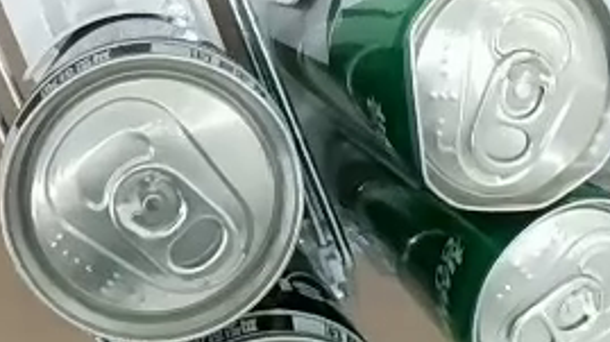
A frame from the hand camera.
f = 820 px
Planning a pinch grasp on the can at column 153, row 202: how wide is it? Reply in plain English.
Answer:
The width across the can at column 153, row 202 works out to 5.5 centimeters.
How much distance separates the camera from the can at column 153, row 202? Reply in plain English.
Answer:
From where the picture was taken, the can at column 153, row 202 is about 14.3 centimeters away.
